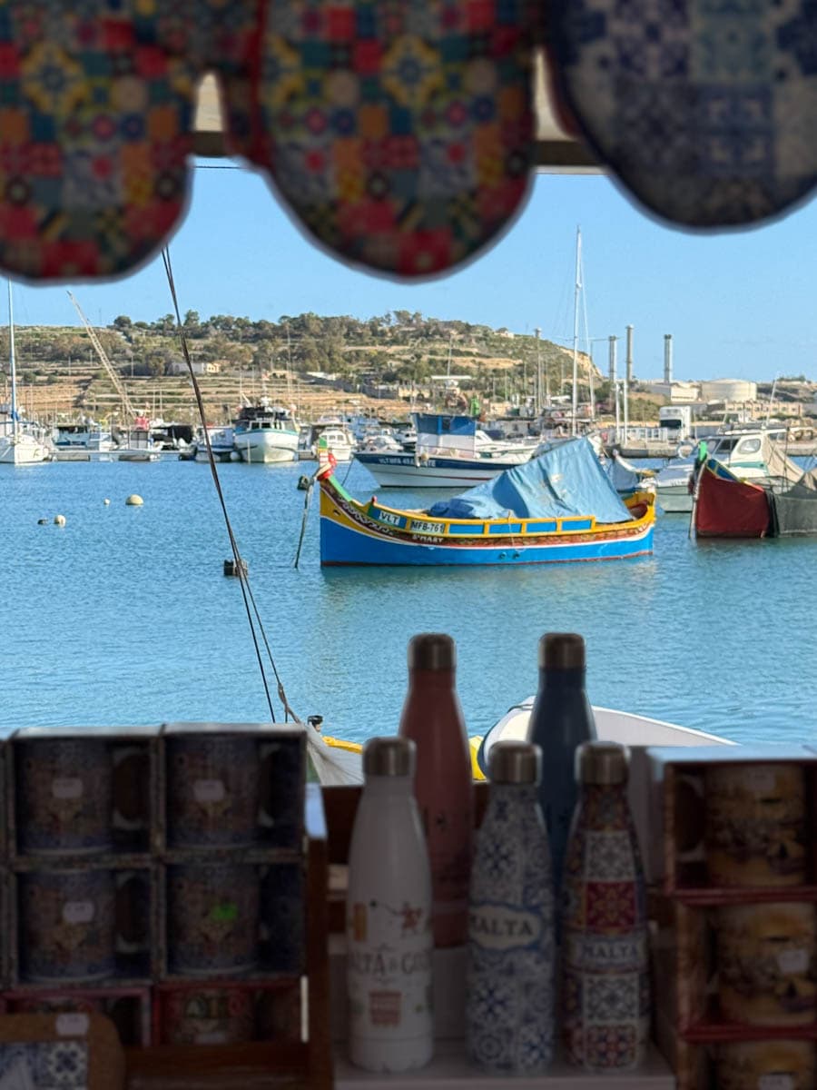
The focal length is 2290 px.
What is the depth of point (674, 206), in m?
1.693
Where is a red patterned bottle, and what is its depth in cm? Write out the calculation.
Pixel: (604, 921)
Edge pixels: (597, 741), (606, 1068)
Span in pixels = sqrt((606 - 597)^2 + (1068 - 741)^2) = 327 px
Actual span ≈ 26.4 cm
Distance = focal length * actual span / span in pixels = 2290 * 26.4 / 327 = 184.9 cm
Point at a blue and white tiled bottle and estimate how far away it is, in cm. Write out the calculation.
Pixel: (512, 921)
Edge pixels: (508, 1072), (512, 745)
Span in pixels = sqrt((512 - 508)^2 + (1072 - 745)^2) = 327 px
Actual span ≈ 26.1 cm
Distance = focal length * actual span / span in pixels = 2290 * 26.1 / 327 = 182.8 cm
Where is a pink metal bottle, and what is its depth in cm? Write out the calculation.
Pixel: (441, 778)
Edge pixels: (428, 632), (457, 944)
Span in pixels = sqrt((457 - 428)^2 + (944 - 632)^2) = 313 px
Actual span ≈ 26.1 cm
Distance = focal length * actual span / span in pixels = 2290 * 26.1 / 313 = 191.0 cm
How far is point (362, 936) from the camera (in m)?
1.827
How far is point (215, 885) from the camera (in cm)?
189.2
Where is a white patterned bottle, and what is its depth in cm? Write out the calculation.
Pixel: (388, 917)
Edge pixels: (388, 738), (388, 1068)
Span in pixels = 1068 - 738 = 330 px
Actual span ≈ 26.3 cm
Distance = focal length * actual span / span in pixels = 2290 * 26.3 / 330 = 182.5 cm
